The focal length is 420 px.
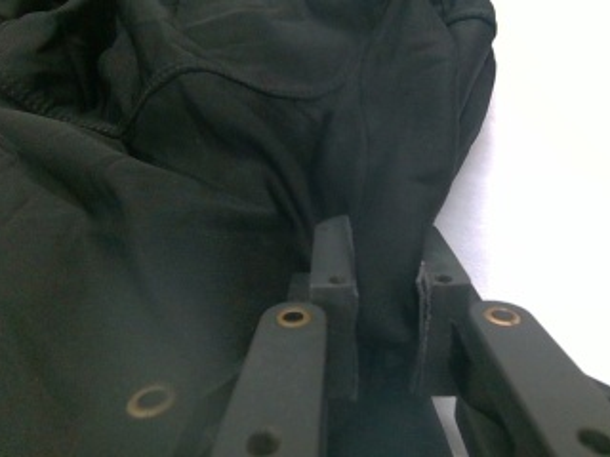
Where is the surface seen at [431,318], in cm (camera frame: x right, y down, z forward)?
(2.4, 1.7, 7.6)

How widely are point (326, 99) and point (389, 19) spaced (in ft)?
0.123

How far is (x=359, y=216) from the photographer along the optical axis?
0.108 metres

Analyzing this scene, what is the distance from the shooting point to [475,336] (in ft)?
0.211

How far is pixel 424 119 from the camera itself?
0.362 ft

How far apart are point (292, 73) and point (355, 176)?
60 millimetres

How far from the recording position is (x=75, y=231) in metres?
0.167

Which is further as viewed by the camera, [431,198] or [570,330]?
[570,330]

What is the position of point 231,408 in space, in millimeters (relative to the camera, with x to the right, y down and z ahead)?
(-9, 23, 53)

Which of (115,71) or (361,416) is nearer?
(361,416)

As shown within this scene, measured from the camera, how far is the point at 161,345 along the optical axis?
0.418 feet

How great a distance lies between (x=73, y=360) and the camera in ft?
0.445

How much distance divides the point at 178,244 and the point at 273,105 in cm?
5.9

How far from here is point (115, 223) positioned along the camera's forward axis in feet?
0.518

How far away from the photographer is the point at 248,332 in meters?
0.124

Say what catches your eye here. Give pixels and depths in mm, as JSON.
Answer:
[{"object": "black cloth", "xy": [218, 191], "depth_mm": 152}]

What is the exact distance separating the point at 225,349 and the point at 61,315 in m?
0.066

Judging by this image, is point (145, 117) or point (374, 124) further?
point (145, 117)
